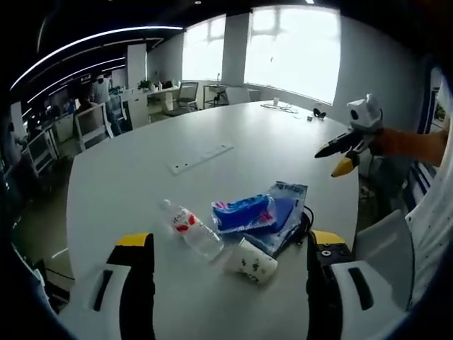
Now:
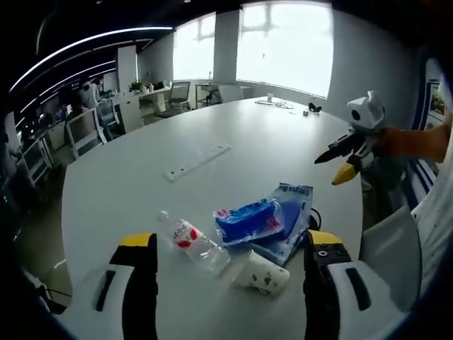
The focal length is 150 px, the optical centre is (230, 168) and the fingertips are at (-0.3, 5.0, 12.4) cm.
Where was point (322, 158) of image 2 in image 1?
[322, 153]
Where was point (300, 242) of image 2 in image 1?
[291, 236]
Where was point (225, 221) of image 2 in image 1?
[222, 211]
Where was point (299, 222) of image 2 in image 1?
[291, 218]
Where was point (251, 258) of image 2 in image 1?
[241, 244]
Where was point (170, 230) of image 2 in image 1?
[171, 216]
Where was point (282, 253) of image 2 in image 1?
[273, 245]
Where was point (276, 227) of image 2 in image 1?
[269, 220]
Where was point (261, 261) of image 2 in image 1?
[250, 247]
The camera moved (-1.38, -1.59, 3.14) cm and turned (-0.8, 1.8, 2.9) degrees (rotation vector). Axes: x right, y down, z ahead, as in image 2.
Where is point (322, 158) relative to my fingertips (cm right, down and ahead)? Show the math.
Same point in image 1: (322, 153)
Lens distortion: too large to triangulate
Depth by eye ≈ 26.8 cm
Right of the camera ≈ 19.0 cm
Down from the camera ≈ -2.2 cm
Offset = (right, down, depth) − fingertips = (19.0, -2.2, 26.8) − (-0.3, 5.0, 12.4) = (19.3, -7.2, 14.4) cm
Between the fingers? no
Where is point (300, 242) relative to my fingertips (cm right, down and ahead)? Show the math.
Same point in image 1: (291, 236)
Lens distortion: too large to triangulate
Depth by eye ≈ 25.5 cm
Right of the camera ≈ 14.3 cm
Down from the camera ≈ 15.1 cm
Offset = (right, down, depth) − fingertips = (14.3, 15.1, 25.5) − (-0.3, 5.0, 12.4) = (14.6, 10.1, 13.1) cm
Between the fingers? no
